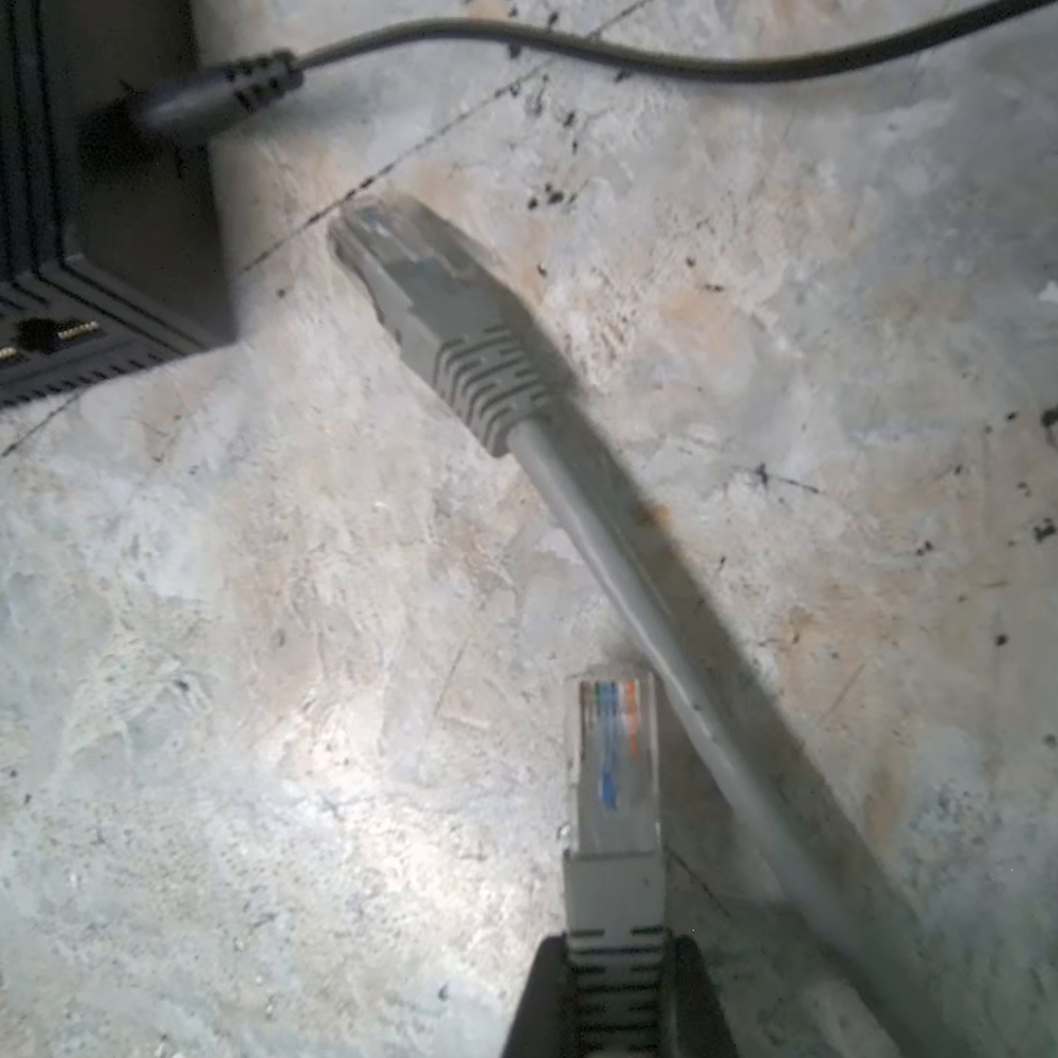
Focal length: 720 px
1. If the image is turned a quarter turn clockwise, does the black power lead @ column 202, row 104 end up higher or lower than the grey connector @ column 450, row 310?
higher
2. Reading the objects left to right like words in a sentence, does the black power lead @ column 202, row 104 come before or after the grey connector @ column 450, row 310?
before
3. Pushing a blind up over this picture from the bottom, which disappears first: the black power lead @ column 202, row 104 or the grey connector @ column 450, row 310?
the grey connector
